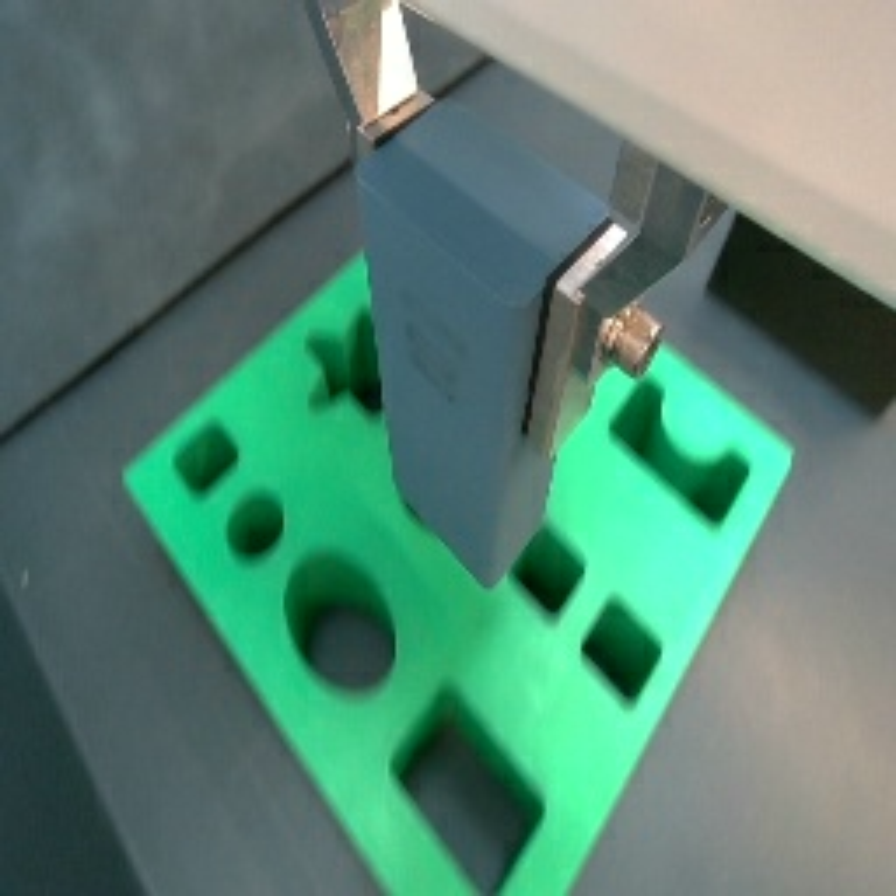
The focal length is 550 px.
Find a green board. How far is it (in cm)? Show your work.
Pixel: (274, 498)
Opposite edges: (168, 431), (670, 694)
Apparent size = √((670 - 168)² + (694 - 431)²) = 567 px
Real size ≈ 24.3 cm
Depth = focal length × real size / apparent size = 550 × 24.3 / 567 = 23.6 cm
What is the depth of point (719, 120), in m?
0.06
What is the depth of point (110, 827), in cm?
23.8
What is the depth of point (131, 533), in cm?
29.8
